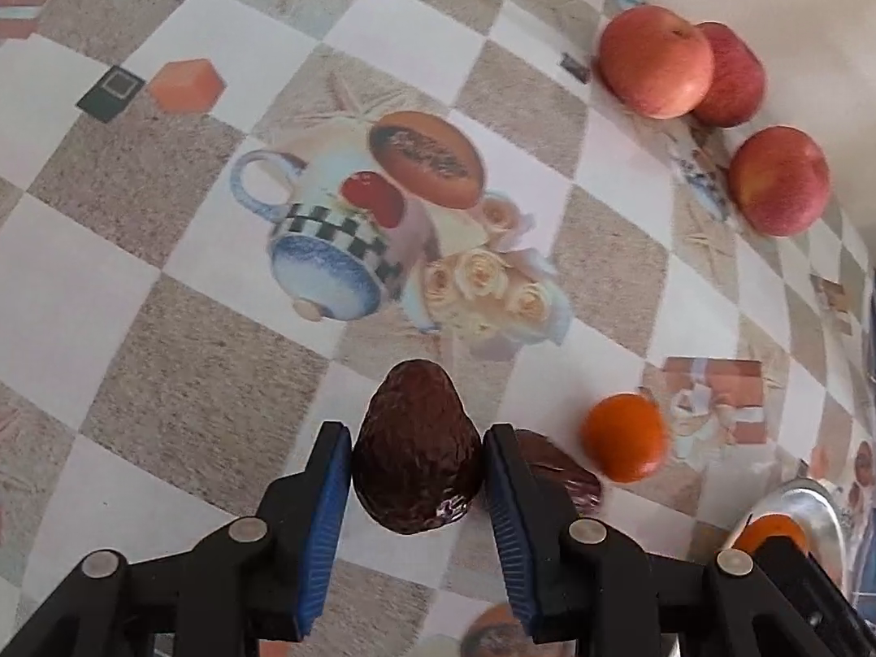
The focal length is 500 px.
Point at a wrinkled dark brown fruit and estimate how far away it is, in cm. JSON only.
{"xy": [418, 456], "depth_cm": 10.4}
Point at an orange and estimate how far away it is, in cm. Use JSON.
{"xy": [626, 437], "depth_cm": 16.1}
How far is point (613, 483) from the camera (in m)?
0.187
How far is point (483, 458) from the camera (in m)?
0.112
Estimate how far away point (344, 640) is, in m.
0.135
